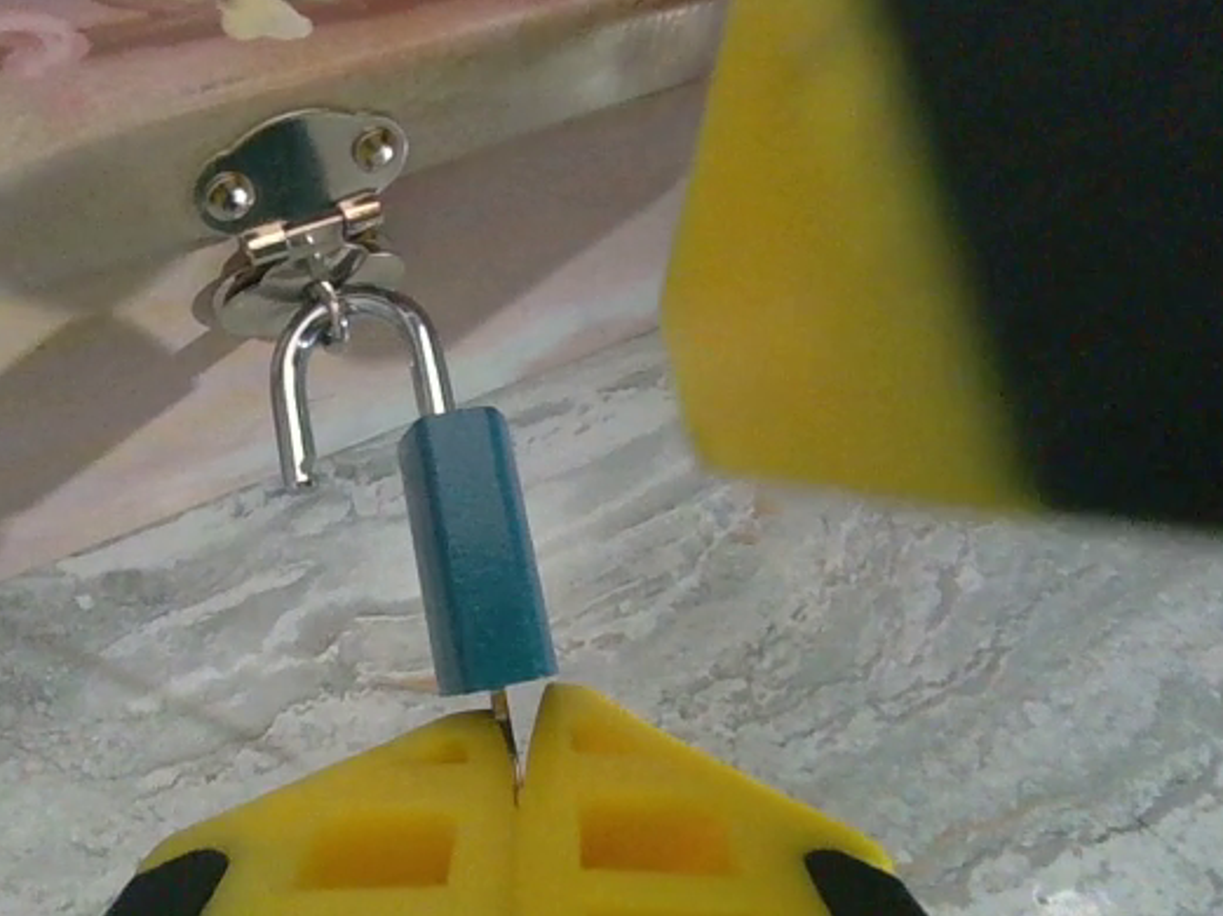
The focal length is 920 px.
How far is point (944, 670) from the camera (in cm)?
15.4
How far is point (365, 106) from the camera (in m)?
0.091
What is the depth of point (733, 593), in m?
0.157
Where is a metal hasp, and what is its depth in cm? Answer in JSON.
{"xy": [296, 186], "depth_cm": 9.2}
